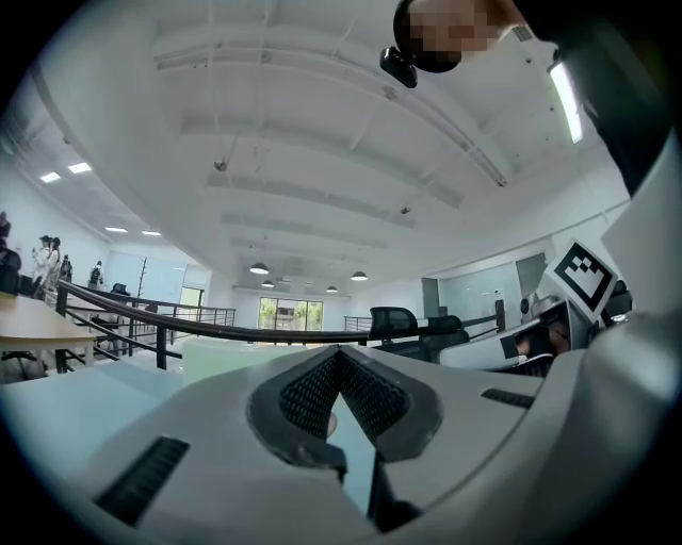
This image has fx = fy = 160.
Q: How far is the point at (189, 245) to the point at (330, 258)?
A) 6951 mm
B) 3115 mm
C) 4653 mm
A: C) 4653 mm
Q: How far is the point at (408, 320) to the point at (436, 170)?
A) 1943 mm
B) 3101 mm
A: B) 3101 mm
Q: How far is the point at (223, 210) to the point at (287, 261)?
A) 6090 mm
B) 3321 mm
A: B) 3321 mm
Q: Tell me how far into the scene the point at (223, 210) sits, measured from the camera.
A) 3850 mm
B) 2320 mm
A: A) 3850 mm
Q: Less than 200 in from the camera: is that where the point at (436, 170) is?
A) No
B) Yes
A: B) Yes
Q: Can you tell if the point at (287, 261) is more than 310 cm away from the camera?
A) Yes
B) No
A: A) Yes
